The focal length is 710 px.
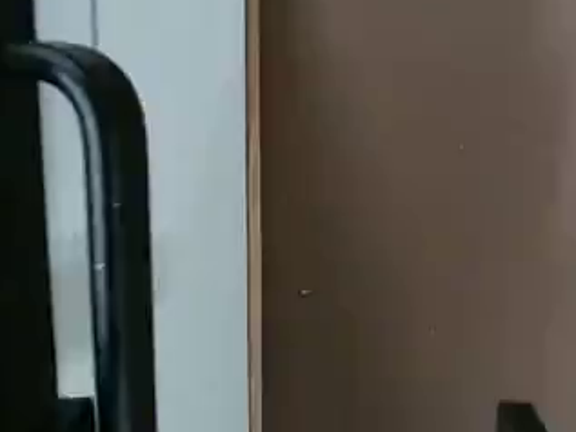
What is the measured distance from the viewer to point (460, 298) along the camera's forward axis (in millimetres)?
274

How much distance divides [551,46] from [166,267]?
15.3 cm

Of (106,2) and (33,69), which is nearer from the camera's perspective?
(33,69)

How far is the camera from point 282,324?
30.3 centimetres

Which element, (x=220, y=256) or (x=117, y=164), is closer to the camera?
(x=117, y=164)

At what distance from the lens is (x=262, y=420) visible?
0.312 m

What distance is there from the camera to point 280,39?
27.5 centimetres

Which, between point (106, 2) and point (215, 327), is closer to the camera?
point (106, 2)

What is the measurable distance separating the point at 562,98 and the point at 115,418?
0.191 meters

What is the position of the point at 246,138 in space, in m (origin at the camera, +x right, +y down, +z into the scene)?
(-0.015, -0.029, 0.267)

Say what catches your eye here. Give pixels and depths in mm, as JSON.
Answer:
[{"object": "handle", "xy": [128, 284], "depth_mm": 123}]

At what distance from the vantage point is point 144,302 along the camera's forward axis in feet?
0.417

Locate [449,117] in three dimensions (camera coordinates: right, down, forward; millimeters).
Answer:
(61, -37, 260)

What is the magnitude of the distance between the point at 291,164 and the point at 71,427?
168mm

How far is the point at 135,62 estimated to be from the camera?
191 millimetres

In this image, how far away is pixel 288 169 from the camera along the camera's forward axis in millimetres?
287

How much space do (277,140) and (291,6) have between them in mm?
53

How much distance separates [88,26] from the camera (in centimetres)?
16.9
